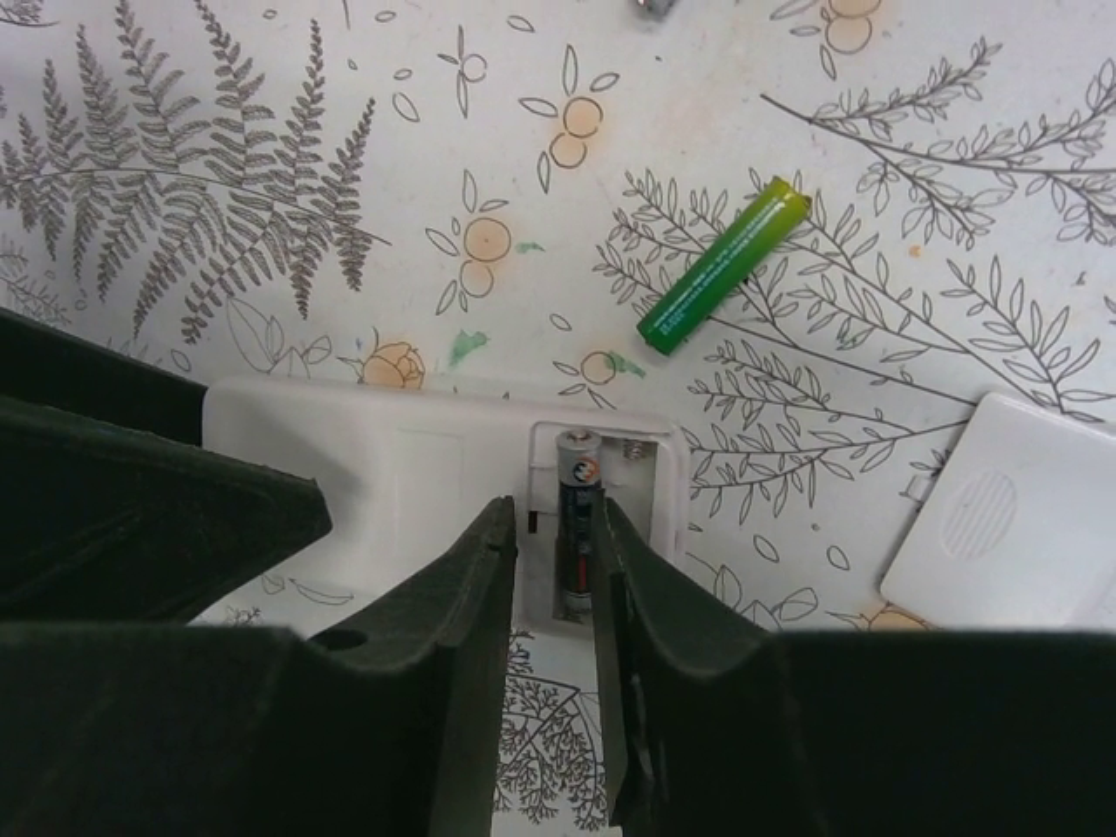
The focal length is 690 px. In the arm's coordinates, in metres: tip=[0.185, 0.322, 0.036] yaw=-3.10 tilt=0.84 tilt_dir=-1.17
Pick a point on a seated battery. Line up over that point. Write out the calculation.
Seated battery: at (576, 499)
Going straight down, the gripper lands at: (560, 509)
Offset right in the image ≈ 0.004 m
Offset up in the image ≈ 0.003 m
Image right, in the arm's axes = (cos(yaw), sin(yaw)) = (cos(-3.10), sin(-3.10)) = (-0.999, -0.042)
Image up, in the arm's axes = (-sin(yaw), cos(yaw)) = (0.042, -0.999)
Move = offset right × image right + offset up × image up = 0.004 × (-0.999, -0.042) + 0.003 × (0.042, -0.999) = (-0.004, -0.003) m
Target = tip + move = (0.185, 0.322) + (-0.004, -0.003) = (0.181, 0.319) m
Distance to move = √((-0.004)² + (-0.003)²) = 0.005 m
Lined up before the move (within 0.02 m)? 0.005 < 0.02, so yes
